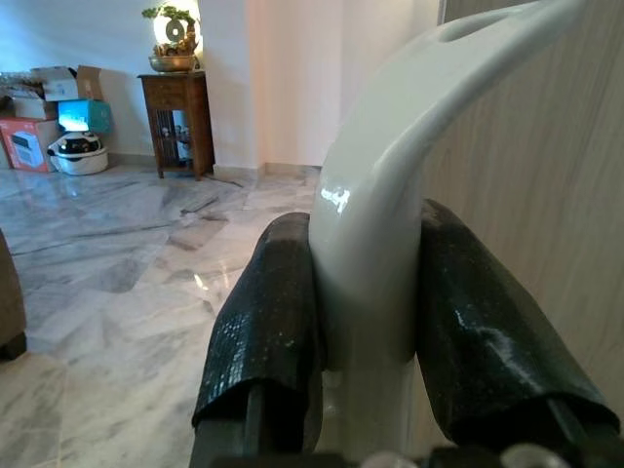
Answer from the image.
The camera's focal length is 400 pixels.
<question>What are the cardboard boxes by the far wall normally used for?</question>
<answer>Packing and storing things</answer>
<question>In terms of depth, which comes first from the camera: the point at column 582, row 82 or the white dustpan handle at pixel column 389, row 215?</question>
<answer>The white dustpan handle at pixel column 389, row 215</answer>
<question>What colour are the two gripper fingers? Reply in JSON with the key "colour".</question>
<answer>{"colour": "black"}</answer>
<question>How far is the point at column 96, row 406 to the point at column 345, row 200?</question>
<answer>~121 cm</answer>
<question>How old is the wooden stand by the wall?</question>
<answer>The photo doesn't show how old the wooden stand is, so I can't tell.</answer>
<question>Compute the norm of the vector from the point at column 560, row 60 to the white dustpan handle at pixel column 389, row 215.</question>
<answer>~54 cm</answer>
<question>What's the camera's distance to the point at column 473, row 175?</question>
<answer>~56 cm</answer>
